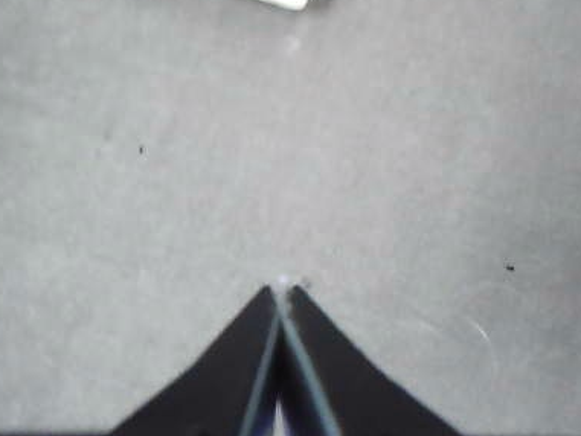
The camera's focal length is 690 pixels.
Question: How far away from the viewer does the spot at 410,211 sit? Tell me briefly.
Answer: From the viewpoint of this photo, the spot at 410,211 is 447 millimetres away.

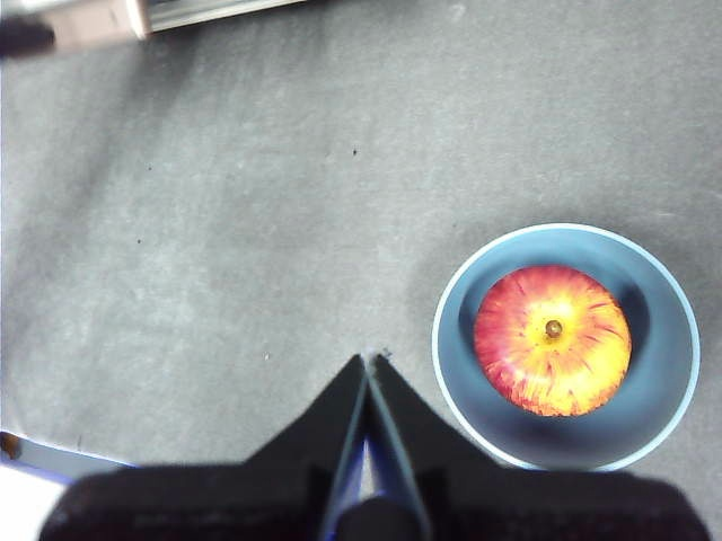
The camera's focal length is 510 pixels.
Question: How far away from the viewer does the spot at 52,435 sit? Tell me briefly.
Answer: From the viewpoint of this photo, the spot at 52,435 is 447 millimetres away.

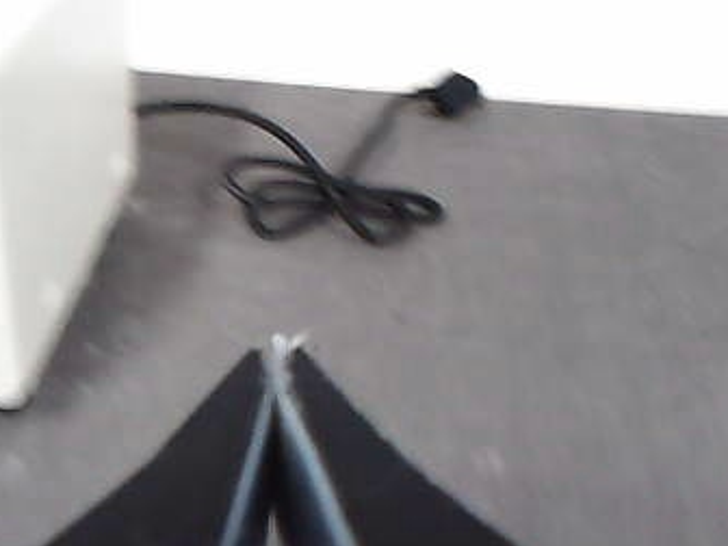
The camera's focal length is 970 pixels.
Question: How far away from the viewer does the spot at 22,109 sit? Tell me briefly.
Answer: From the viewpoint of this photo, the spot at 22,109 is 383 millimetres away.

